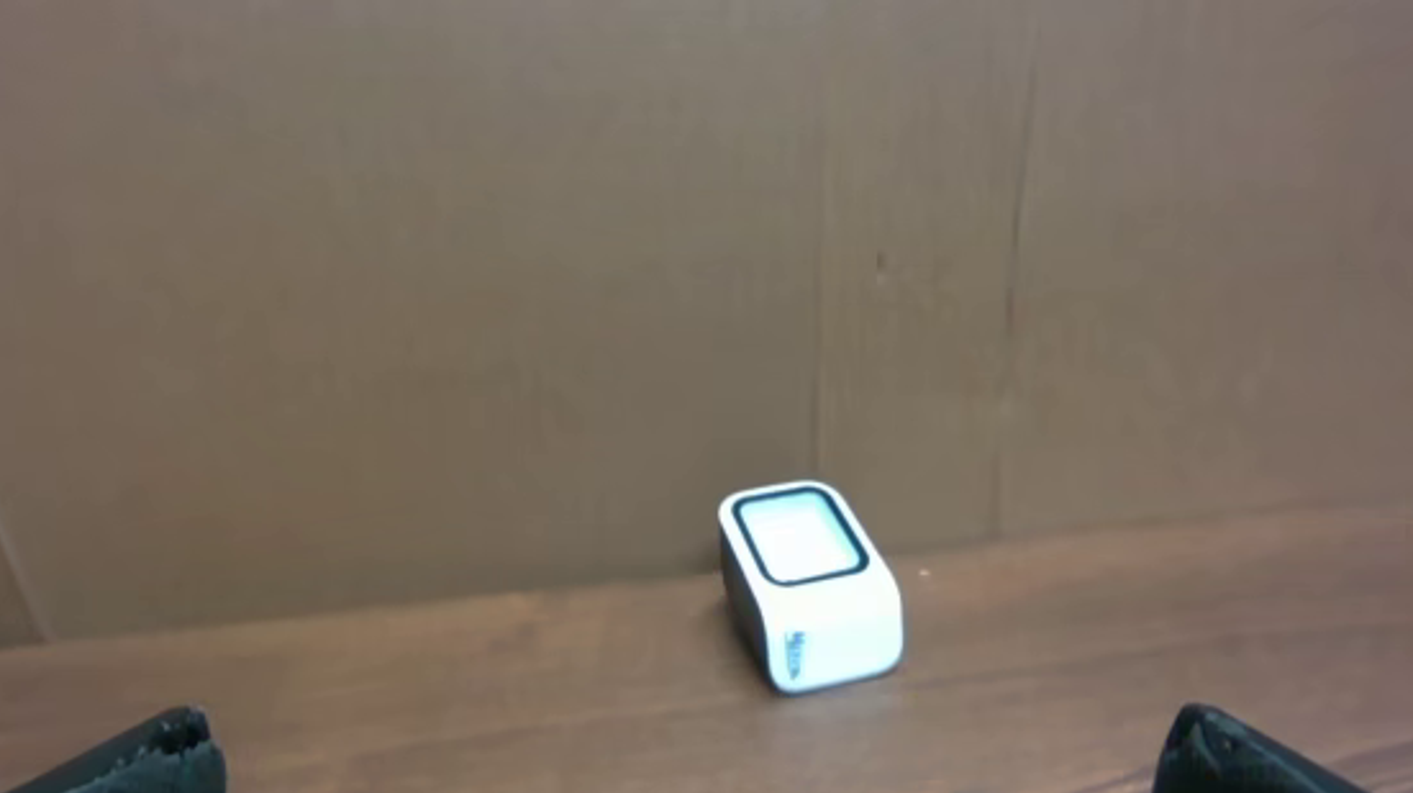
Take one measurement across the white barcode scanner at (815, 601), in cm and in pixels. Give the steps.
Real span ≈ 13.9 cm
Opposite edges: (788, 483), (834, 683)
Span in pixels = √((834 − 788)² + (683 − 483)²) = 205 px
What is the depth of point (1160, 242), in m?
0.596
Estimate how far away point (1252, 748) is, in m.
0.080
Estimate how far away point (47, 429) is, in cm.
63.5
